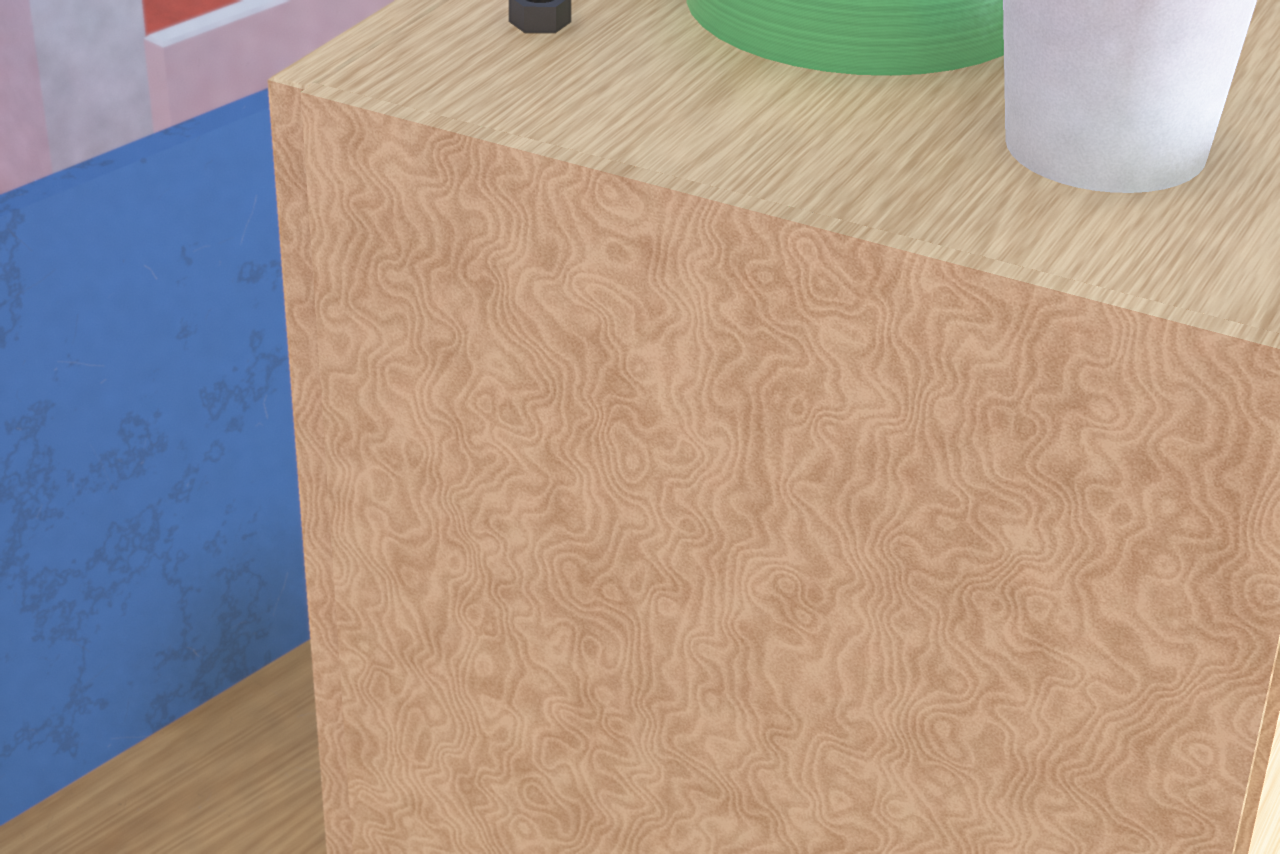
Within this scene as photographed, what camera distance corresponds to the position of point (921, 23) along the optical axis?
0.647 meters

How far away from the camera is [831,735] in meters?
0.660

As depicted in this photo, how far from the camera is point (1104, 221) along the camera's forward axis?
584mm

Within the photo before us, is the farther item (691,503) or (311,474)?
(311,474)

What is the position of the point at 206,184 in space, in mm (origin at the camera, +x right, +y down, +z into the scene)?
(-233, -131, 1243)

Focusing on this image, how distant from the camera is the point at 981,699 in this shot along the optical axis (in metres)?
0.626

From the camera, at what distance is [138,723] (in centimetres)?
136.8

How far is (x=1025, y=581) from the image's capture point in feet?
1.968

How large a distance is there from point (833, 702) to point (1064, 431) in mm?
123

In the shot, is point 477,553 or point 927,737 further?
point 477,553

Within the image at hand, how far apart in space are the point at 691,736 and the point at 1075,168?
0.680 ft

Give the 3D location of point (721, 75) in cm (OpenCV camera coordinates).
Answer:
(2.3, -9.9, 65.3)

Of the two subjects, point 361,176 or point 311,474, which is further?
point 311,474

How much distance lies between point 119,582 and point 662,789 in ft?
2.222

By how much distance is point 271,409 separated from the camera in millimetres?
1350

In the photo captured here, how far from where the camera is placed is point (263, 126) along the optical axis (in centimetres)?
125.9

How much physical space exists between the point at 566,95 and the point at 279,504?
2.577 ft

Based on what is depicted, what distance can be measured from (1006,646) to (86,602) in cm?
79.7

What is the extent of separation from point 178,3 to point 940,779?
3450mm

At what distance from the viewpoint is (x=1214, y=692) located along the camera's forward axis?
0.588m

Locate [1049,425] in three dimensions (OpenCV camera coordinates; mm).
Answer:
(102, 0, 573)
